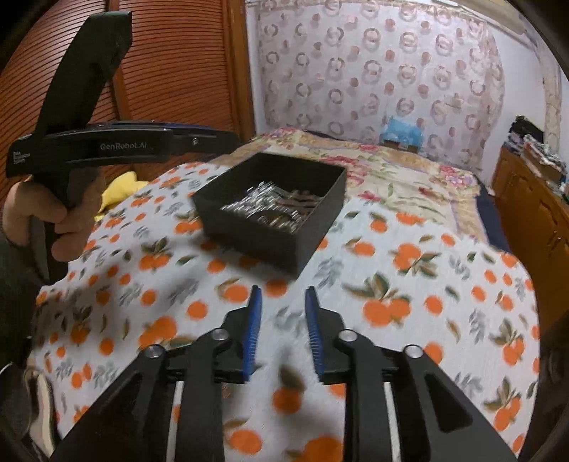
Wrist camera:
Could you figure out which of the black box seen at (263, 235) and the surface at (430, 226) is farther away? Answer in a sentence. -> Ranking the black box seen at (263, 235) and the surface at (430, 226) by depth, the farther comes out as the surface at (430, 226).
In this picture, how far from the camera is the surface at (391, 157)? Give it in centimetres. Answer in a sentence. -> The camera is separated from the surface at (391, 157) by 107.3 cm.
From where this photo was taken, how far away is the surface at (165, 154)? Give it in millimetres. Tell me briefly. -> The surface at (165, 154) is at a depth of 103 mm.
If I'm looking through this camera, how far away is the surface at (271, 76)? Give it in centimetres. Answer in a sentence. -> The surface at (271, 76) has a depth from the camera of 173.0 cm.
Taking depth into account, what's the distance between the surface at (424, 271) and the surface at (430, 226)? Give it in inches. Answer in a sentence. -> Measured in 3D, the distance from the surface at (424, 271) to the surface at (430, 226) is 3.1 in.
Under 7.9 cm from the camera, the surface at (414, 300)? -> no
